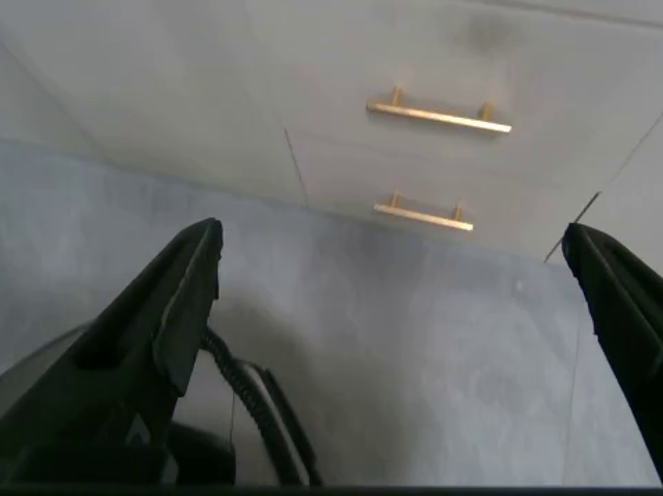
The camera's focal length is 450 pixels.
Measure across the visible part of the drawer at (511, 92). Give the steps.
True span ≈ 37.7 cm
Edges: (265, 54), (659, 115)
Span in pixels = sqrt((659 - 265)^2 + (115 - 54)^2) = 399 px
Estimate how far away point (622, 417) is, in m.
0.699
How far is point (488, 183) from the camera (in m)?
0.554
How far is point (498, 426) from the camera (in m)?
0.707
